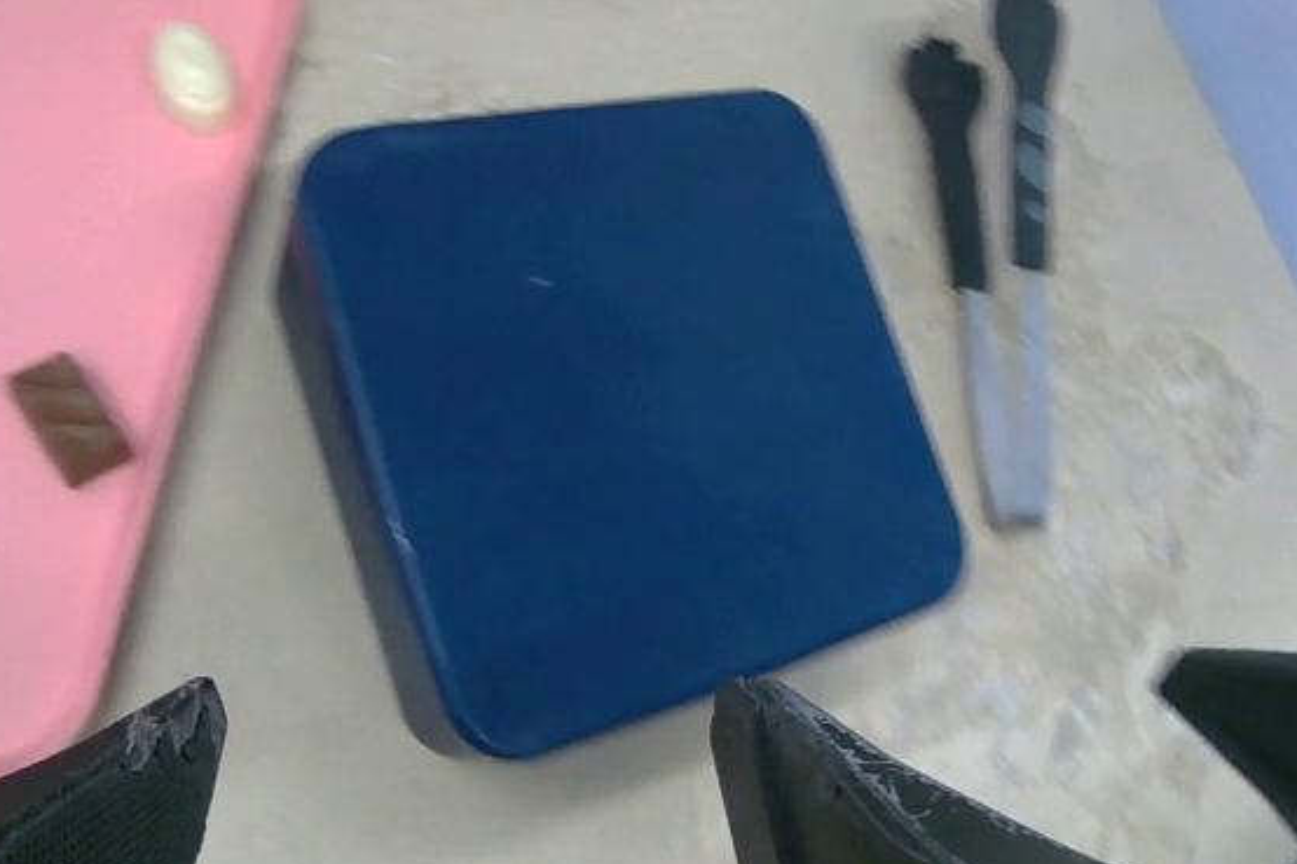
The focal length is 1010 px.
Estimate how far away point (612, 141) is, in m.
0.31
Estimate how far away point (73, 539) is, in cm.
29.5
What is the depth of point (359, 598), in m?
0.32
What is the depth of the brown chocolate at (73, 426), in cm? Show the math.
True size ≈ 3.5 cm
Edges: (35, 366), (102, 471)
Apparent size = sqrt((102 - 35)^2 + (471 - 366)^2) = 125 px
Depth = focal length * true size / apparent size = 1010 * 3.5 / 125 = 28.3 cm
